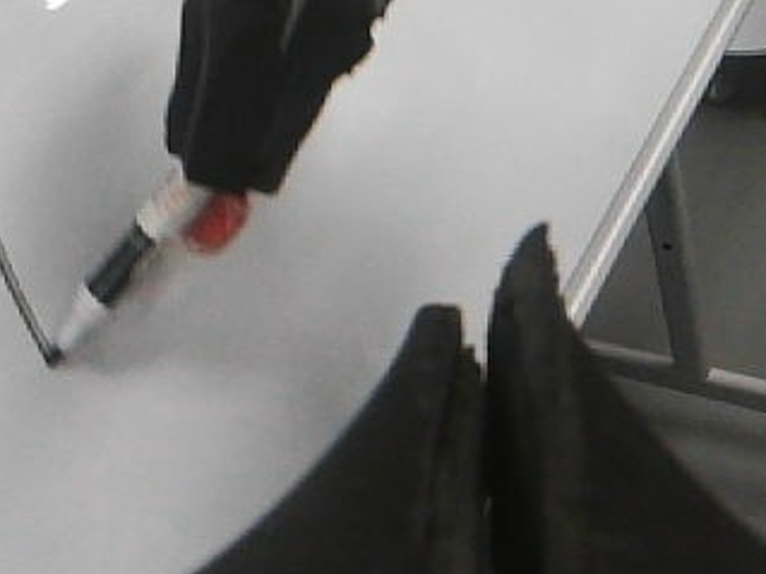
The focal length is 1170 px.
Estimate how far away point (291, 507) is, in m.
0.082
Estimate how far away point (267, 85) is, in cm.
37.6
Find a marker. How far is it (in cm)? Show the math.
Pixel: (176, 200)
Edge pixels: (55, 350), (191, 185)
Apparent size = √((191 - 55)² + (350 - 185)²) = 214 px
Actual size ≈ 7.7 cm
Distance = focal length · actual size / apparent size = 1170 · 7.7 / 214 = 42.1 cm
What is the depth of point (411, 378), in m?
0.106
